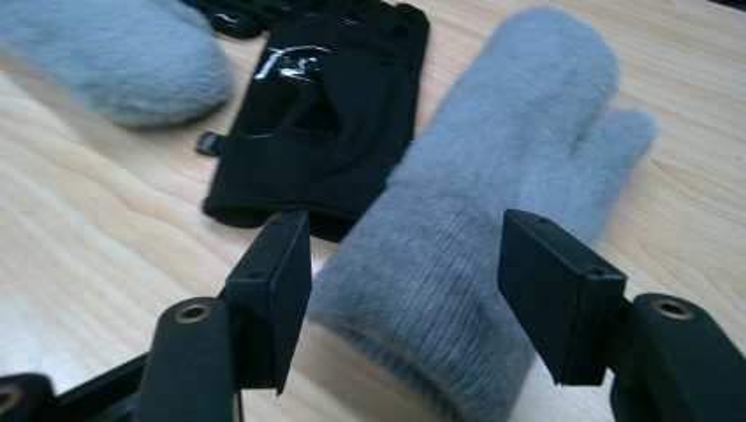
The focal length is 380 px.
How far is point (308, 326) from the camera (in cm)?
15.5
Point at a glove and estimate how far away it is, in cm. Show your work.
Location: (312, 146)
Edges: (243, 103), (412, 129)
Size in the image = √((412 - 243)² + (129 - 103)²) = 171 px
Actual size ≈ 9.3 cm
Distance from the camera = focal length × actual size / size in the image = 380 × 9.3 / 171 = 20.7 cm
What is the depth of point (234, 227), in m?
0.18
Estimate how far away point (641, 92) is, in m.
0.24
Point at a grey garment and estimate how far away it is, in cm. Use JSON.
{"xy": [521, 148], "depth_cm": 17.6}
